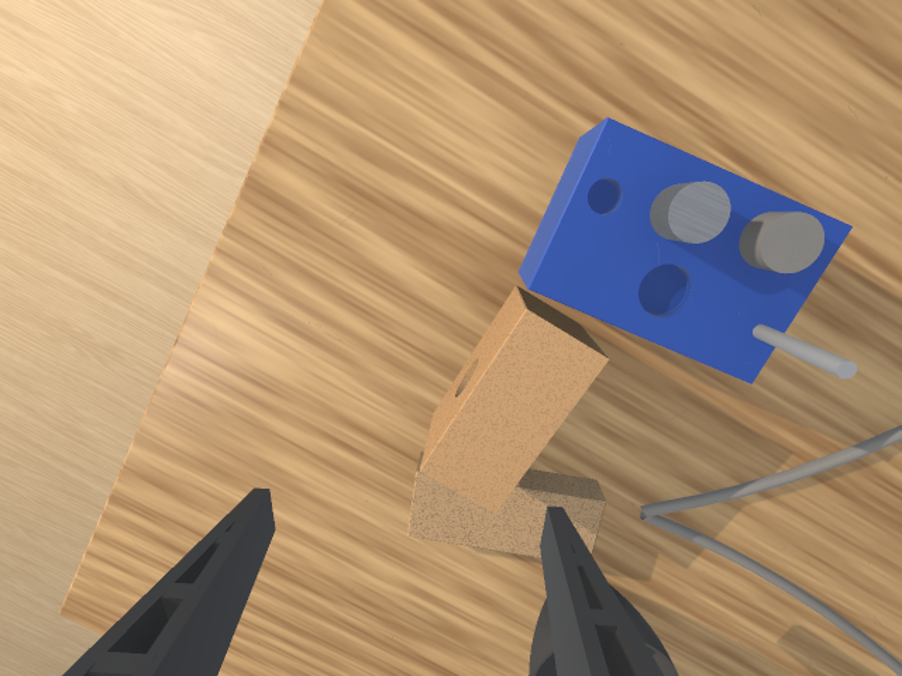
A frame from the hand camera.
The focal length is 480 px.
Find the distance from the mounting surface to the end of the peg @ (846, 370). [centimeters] Approx. 5 centimeters
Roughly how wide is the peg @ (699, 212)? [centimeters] Approx. 2 centimeters
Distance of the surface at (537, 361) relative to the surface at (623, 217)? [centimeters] Approx. 6 centimeters
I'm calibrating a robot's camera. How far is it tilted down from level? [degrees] Approx. 74 degrees
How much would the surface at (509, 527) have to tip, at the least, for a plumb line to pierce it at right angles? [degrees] Approx. 0 degrees
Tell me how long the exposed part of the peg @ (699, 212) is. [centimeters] Approx. 2 centimeters
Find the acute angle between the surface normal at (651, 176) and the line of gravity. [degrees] Approx. 0 degrees
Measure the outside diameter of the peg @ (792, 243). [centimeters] Approx. 2 centimeters
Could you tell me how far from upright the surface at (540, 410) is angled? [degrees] Approx. 90 degrees
